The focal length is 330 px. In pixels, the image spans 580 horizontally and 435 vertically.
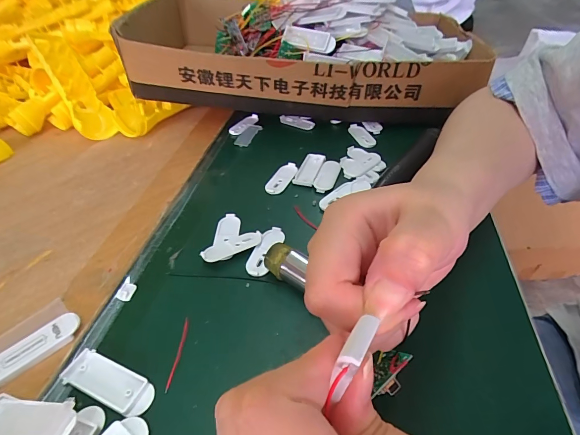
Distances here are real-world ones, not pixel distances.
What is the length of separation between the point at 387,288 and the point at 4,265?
1.012 ft

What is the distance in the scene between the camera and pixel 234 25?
1.271ft

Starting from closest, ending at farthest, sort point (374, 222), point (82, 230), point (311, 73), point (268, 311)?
1. point (374, 222)
2. point (268, 311)
3. point (82, 230)
4. point (311, 73)

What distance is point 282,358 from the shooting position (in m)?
0.205

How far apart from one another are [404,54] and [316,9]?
10.7 centimetres

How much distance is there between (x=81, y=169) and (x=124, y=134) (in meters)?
0.070

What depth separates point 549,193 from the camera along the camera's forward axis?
0.275 metres

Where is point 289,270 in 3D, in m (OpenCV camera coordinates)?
(0.000, 0.037, 0.231)

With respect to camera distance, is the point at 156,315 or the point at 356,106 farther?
the point at 356,106

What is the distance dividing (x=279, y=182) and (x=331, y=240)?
212mm

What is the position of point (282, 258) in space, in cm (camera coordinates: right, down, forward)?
(-0.5, 2.9, 23.4)

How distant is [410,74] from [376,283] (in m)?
0.305

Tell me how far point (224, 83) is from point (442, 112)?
0.246 meters

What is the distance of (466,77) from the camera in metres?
0.345

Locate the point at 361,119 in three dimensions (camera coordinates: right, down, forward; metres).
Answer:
(0.084, -0.115, 0.392)

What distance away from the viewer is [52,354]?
208mm

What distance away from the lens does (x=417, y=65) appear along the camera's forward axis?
337mm

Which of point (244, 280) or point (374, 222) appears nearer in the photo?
point (374, 222)

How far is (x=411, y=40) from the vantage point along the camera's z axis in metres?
0.367

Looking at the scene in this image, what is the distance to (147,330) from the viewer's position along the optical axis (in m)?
0.223

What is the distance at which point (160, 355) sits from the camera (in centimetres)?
20.9

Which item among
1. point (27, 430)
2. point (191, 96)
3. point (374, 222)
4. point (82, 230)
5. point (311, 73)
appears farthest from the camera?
point (191, 96)
